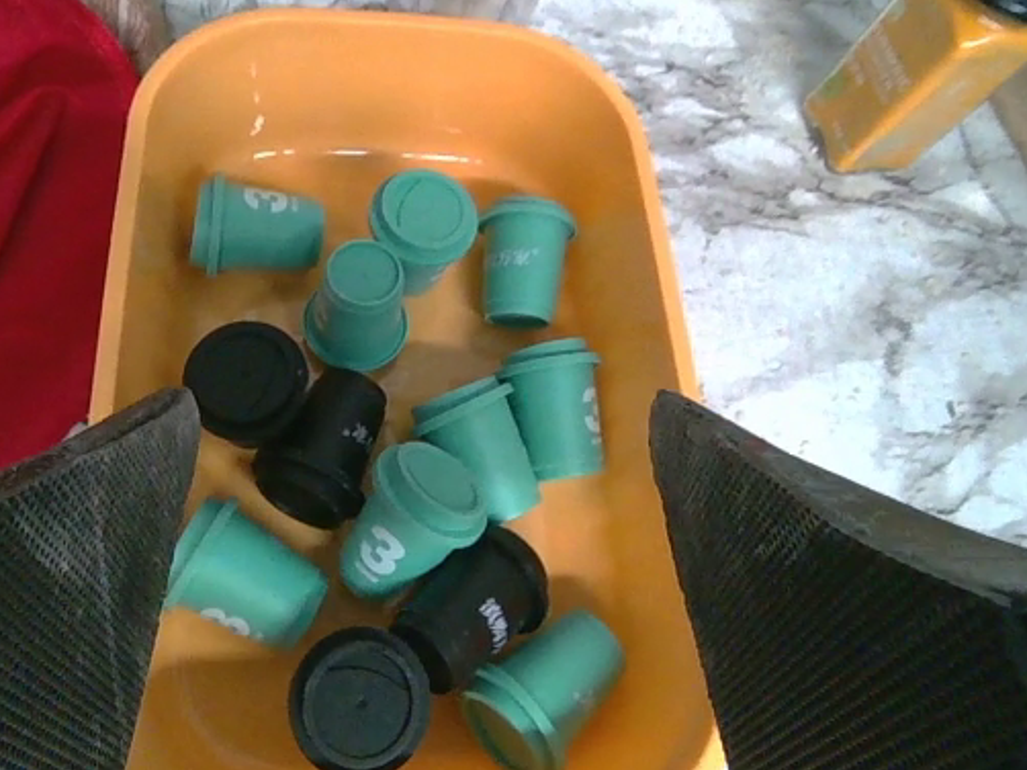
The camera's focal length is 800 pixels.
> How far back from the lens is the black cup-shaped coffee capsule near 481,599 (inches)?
8.6 inches
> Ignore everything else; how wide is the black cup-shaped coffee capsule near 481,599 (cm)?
2.7 centimetres
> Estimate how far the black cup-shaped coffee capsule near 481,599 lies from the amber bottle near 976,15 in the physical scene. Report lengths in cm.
26.6 centimetres
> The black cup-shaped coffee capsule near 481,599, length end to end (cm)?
4.4 centimetres
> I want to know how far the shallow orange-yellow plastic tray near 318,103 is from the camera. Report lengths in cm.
29.2 centimetres
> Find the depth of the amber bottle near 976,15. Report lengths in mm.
282 millimetres
